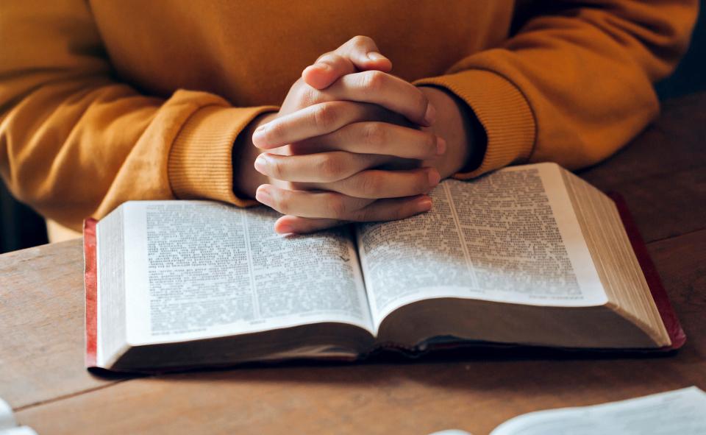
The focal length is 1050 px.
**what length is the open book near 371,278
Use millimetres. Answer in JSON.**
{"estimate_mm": 269}

